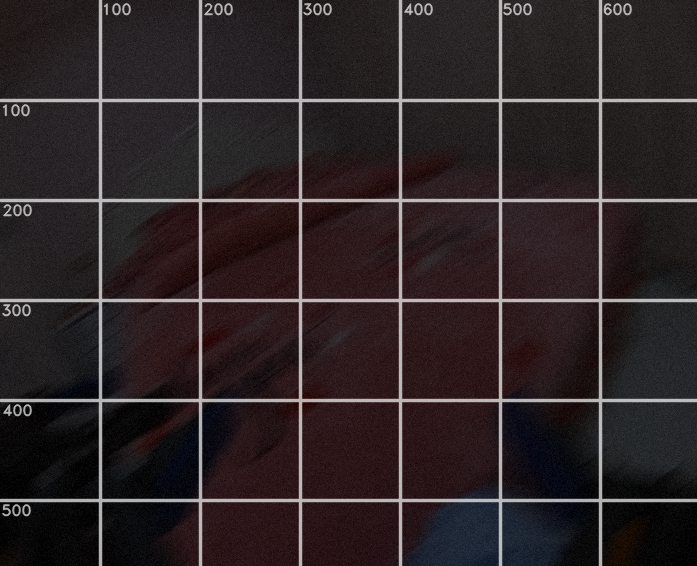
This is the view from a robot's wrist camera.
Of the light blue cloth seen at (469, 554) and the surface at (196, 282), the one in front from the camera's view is the light blue cloth seen at (469, 554).
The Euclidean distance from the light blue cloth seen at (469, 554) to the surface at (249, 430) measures 28.2 cm.
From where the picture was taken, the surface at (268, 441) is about 33.4 cm away.
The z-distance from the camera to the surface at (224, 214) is 134.4 cm.
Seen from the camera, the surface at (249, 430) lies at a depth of 35.6 cm.
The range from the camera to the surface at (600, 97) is 105.0 cm.
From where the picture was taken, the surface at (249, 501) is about 26.0 cm away.
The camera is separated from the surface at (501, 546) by 17.2 cm.
